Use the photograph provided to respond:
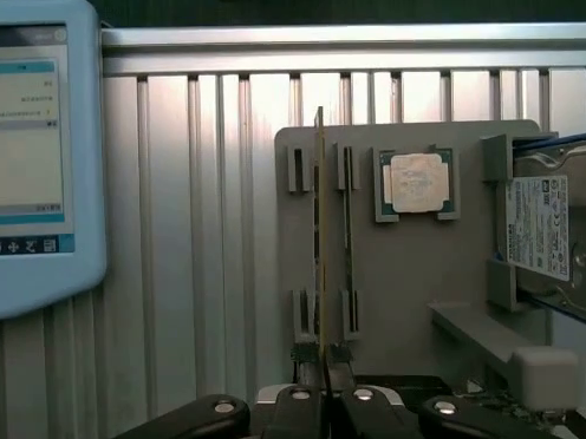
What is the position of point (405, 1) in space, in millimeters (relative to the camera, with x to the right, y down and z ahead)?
(290, -559, 1168)

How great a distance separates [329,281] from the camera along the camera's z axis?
0.36 meters

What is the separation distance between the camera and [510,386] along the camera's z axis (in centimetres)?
24.5

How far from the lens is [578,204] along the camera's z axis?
0.26 m

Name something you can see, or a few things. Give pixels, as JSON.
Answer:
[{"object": "ram", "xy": [320, 255]}]

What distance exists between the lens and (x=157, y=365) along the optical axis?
36.8 centimetres

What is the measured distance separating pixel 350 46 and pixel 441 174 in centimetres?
12.3

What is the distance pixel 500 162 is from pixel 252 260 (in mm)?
199

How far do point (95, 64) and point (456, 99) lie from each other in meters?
0.28

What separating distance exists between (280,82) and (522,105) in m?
0.20

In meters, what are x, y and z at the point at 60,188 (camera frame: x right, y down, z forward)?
(-0.165, -0.022, 0.327)

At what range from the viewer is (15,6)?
0.32m

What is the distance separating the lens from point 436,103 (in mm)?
365

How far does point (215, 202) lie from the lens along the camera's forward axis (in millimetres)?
364

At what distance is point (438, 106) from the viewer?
0.36m

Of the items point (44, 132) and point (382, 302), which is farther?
point (382, 302)

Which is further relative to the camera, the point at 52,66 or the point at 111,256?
the point at 111,256
